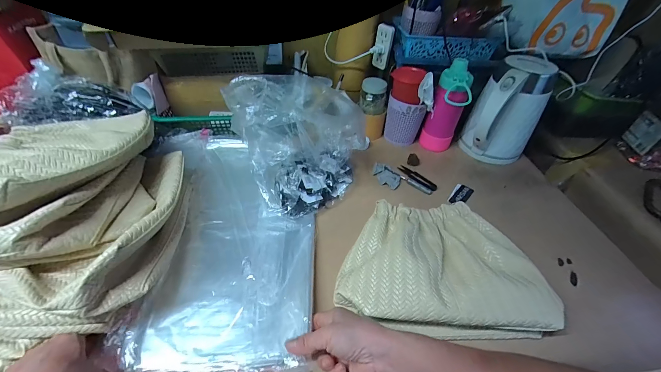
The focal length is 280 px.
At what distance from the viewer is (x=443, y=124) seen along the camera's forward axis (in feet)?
2.21

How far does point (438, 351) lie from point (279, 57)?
75.4 cm

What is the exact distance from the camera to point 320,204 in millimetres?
539

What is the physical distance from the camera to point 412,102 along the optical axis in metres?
0.64

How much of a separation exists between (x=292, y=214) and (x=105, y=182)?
28.9cm

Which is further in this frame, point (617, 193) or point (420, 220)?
point (617, 193)

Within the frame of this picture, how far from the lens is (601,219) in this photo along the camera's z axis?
71.5cm

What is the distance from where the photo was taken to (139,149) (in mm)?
510

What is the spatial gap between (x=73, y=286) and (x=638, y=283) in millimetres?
821

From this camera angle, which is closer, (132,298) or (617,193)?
(132,298)

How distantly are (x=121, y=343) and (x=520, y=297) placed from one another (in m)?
0.51

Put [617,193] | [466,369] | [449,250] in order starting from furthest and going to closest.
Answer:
[617,193] → [449,250] → [466,369]

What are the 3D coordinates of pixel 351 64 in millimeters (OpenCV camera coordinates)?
(54, -315, 725)

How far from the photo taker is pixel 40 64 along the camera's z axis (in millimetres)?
553

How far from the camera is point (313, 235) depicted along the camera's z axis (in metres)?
0.50

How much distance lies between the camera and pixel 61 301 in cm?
28.8

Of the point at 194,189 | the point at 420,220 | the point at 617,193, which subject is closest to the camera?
the point at 420,220

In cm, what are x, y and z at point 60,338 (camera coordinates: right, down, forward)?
(-28.5, 16.0, 29.6)

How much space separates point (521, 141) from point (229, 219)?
2.152 ft

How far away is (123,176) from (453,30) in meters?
0.71

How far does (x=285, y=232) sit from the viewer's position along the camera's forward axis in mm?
499

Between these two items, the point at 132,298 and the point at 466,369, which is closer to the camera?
the point at 466,369

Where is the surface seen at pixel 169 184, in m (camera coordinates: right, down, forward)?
(-0.257, -0.003, 0.447)
